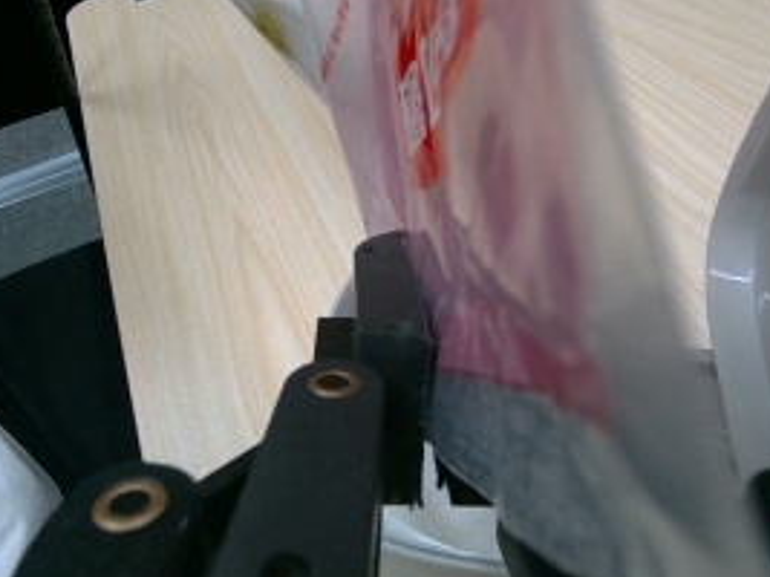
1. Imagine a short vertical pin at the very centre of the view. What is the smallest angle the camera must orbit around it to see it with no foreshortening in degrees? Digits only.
54
